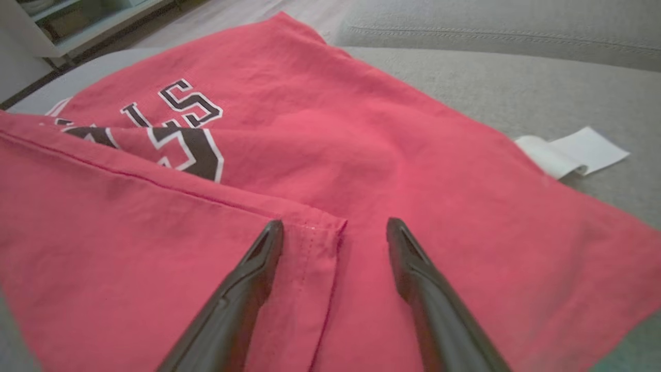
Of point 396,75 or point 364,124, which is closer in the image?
point 364,124

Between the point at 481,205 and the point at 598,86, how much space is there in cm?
15.7

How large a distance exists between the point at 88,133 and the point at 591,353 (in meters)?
0.25

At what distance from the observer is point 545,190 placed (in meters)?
0.11

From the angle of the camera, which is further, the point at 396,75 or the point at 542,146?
the point at 396,75

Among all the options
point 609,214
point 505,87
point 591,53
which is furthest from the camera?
point 591,53

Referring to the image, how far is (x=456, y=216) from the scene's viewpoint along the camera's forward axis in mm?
105

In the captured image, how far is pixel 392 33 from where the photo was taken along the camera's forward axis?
36.5 cm

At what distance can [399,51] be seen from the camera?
23.9 cm

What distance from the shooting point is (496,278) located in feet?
0.30

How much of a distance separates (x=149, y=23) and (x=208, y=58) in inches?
95.73

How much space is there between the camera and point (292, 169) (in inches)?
5.03

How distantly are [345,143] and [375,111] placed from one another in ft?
0.11

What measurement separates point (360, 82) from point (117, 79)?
0.631 feet

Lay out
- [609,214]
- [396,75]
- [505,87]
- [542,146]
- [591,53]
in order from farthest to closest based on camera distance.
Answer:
[591,53] > [396,75] > [505,87] > [542,146] > [609,214]

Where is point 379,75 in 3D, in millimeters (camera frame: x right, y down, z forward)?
(30, -80, 155)

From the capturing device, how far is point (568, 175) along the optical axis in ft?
0.39

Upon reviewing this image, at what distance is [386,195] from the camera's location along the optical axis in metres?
0.12

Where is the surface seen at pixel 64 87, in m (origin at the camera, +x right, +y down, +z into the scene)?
(-0.355, -0.159, 0.320)

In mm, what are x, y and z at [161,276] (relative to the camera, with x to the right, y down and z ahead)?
(-71, 29, 105)

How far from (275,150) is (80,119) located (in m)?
0.17

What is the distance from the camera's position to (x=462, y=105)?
16.1 centimetres
